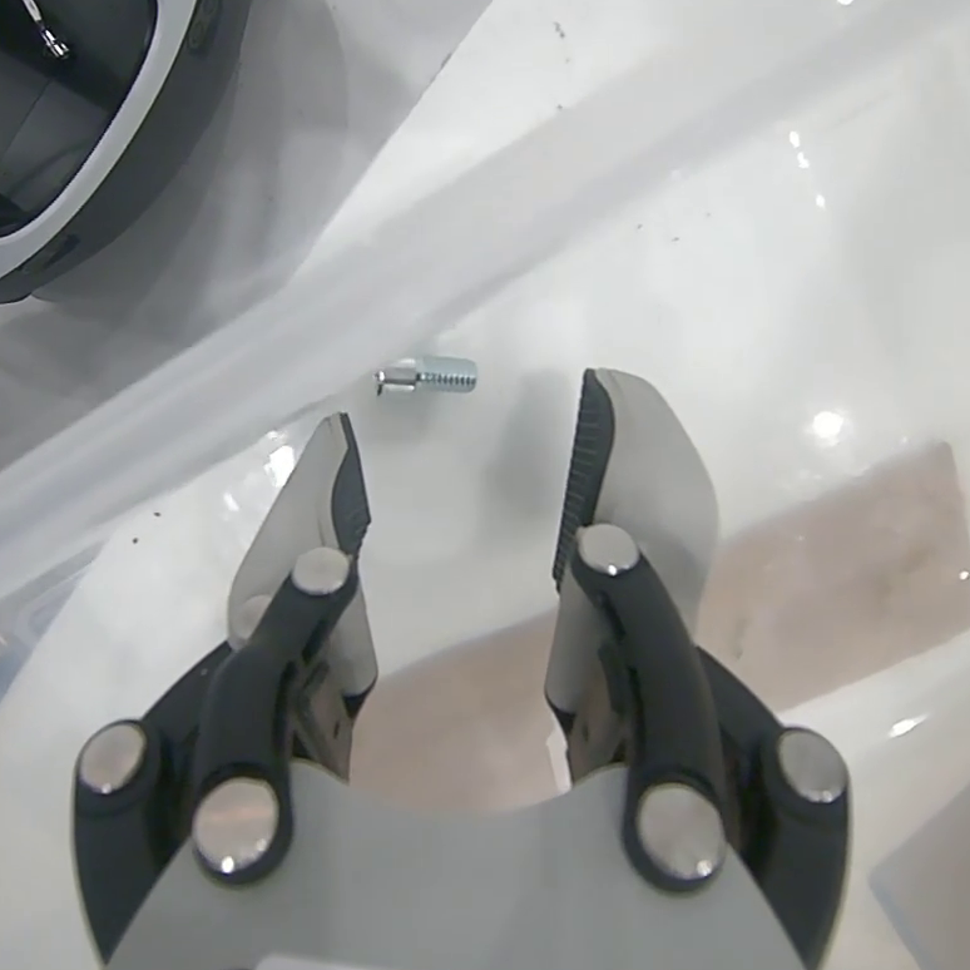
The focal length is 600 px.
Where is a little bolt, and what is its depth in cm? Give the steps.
Pixel: (429, 377)
Edges: (375, 376), (476, 373)
Apparent span = √((476 - 375)² + (376 - 373)²) = 101 px
Physical span ≈ 2.2 cm
Depth = focal length · physical span / apparent span = 600 · 2.2 / 101 = 13.1 cm
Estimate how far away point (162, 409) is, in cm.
13.5
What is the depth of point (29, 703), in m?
0.15
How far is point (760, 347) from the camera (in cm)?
13.9
